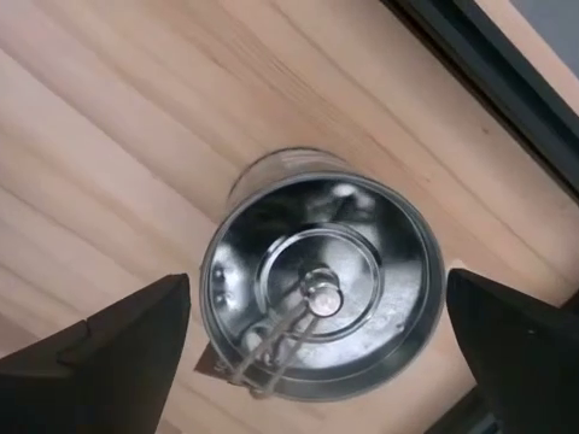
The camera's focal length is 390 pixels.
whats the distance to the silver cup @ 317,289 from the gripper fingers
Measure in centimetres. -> 1
